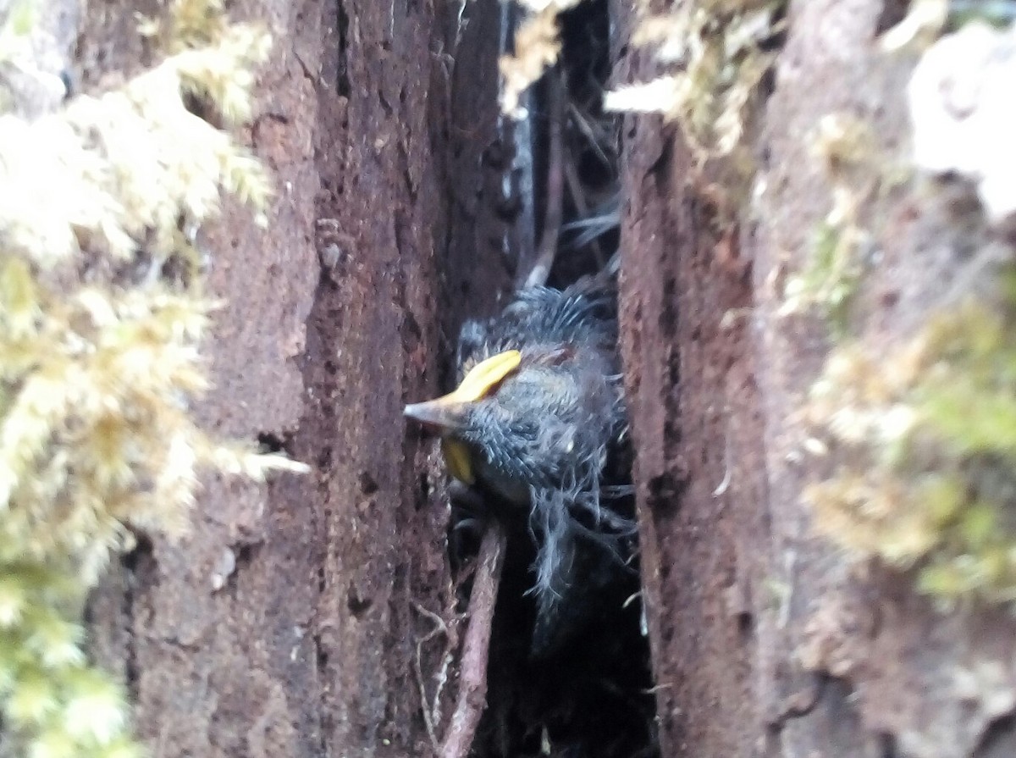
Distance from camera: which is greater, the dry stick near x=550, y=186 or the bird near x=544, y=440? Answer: The dry stick
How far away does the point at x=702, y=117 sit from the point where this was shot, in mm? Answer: 148 millimeters
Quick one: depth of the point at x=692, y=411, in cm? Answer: 15.8 centimeters
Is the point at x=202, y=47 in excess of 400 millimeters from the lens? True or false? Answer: False
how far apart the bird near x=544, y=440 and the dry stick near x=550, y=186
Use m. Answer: 0.054 meters
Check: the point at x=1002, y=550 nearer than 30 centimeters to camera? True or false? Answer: True
